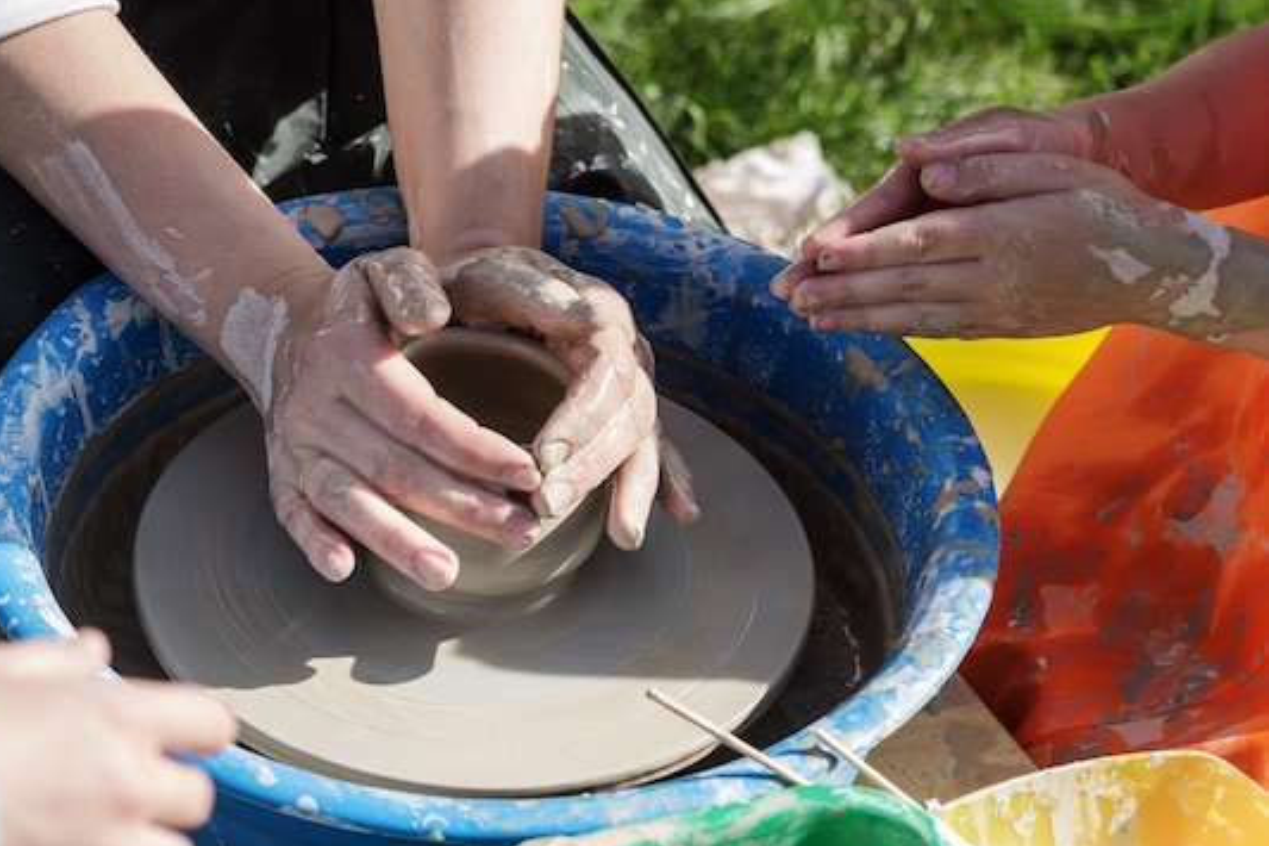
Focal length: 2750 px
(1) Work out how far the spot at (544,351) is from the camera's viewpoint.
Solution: around 122 cm
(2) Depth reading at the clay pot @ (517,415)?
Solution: around 125 cm
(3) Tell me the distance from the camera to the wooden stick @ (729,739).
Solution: around 110 cm
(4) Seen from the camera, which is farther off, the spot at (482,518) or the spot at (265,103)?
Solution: the spot at (265,103)
